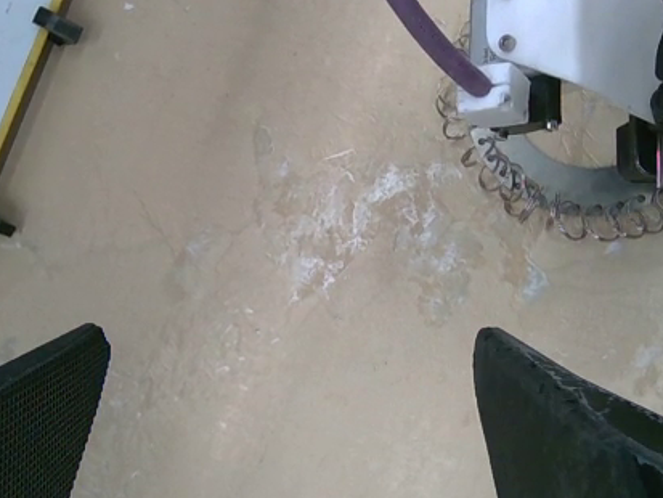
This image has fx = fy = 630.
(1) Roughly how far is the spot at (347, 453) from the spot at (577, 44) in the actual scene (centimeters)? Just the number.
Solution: 27.2
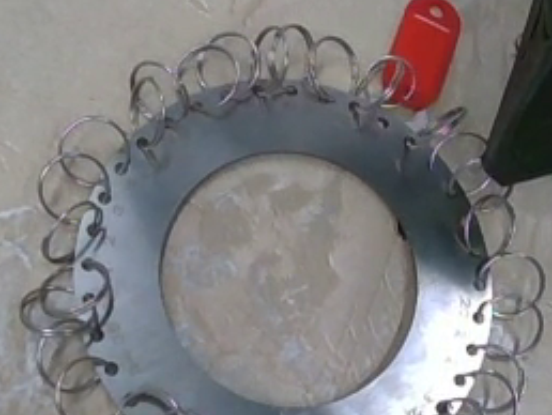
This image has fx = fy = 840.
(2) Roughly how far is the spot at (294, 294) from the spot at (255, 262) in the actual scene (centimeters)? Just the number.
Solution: 1.7
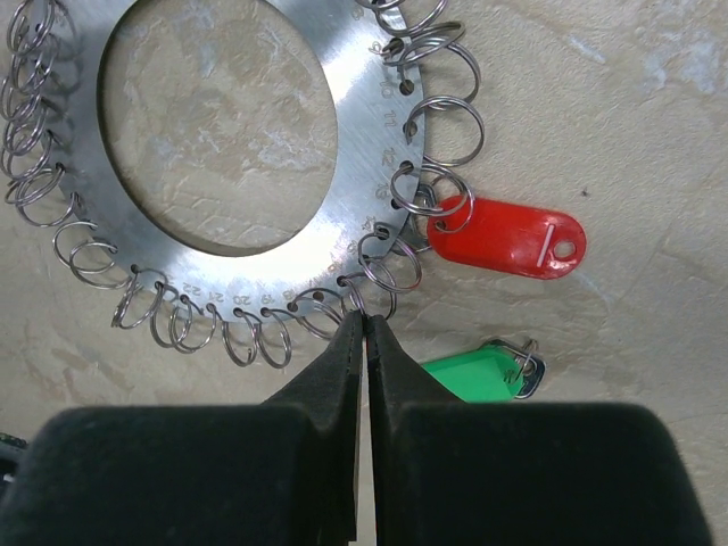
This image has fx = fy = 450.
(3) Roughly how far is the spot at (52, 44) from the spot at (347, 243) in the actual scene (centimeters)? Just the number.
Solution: 12.2
